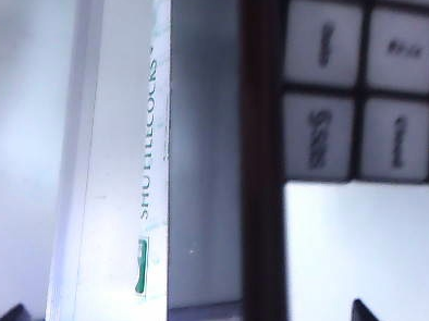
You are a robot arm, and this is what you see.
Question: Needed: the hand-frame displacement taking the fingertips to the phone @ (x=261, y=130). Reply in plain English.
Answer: It's 12 millimeters to the right, 34 millimeters up and 11 millimeters forward.

